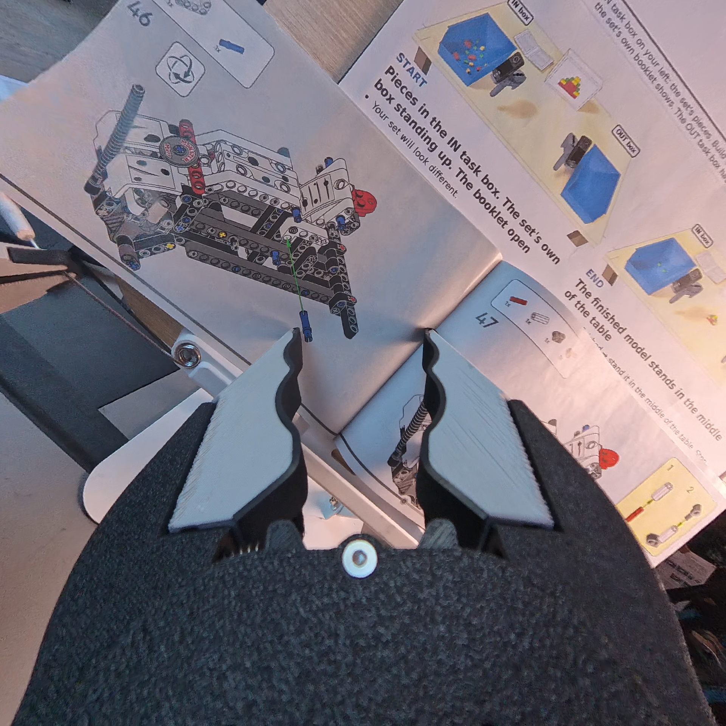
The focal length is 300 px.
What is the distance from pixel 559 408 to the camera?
0.16 m

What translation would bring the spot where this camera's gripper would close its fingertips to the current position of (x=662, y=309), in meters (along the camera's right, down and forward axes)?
(0.151, -0.012, 0.001)

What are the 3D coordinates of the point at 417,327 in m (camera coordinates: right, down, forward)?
(0.026, -0.017, 0.146)

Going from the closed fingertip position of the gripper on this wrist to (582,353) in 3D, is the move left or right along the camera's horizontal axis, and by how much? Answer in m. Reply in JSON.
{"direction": "right", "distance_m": 0.109}

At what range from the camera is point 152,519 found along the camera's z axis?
6.1 cm

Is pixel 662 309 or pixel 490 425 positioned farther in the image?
pixel 662 309

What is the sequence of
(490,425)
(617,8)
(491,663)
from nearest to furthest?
(491,663) → (490,425) → (617,8)

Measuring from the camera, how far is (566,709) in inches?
1.48

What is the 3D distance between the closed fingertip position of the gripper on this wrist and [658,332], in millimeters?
150

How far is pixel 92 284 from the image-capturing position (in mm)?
305

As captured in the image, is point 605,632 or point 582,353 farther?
point 582,353

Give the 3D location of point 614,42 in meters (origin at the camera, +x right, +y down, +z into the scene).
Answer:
(0.110, -0.140, 0.133)

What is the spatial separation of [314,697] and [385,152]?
166 millimetres

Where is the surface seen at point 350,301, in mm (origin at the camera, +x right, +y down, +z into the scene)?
(-6, -29, 143)

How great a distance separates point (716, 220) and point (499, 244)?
0.11 meters

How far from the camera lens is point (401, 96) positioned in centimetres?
13.4

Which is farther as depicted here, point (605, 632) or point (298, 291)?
point (298, 291)

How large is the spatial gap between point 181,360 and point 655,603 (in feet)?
0.54

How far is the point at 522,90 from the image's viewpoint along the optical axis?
0.443 ft

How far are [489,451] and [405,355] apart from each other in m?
0.08

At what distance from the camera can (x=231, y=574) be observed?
49 millimetres

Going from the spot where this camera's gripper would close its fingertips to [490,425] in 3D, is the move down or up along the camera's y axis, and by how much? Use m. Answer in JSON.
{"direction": "down", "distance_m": 0.032}

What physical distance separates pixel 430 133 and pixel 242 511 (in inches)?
6.40

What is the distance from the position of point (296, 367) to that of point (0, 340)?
27.3 centimetres

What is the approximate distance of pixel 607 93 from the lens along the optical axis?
0.14m

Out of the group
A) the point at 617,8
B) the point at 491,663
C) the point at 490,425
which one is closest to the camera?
the point at 491,663

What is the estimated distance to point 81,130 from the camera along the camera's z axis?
0.433 feet
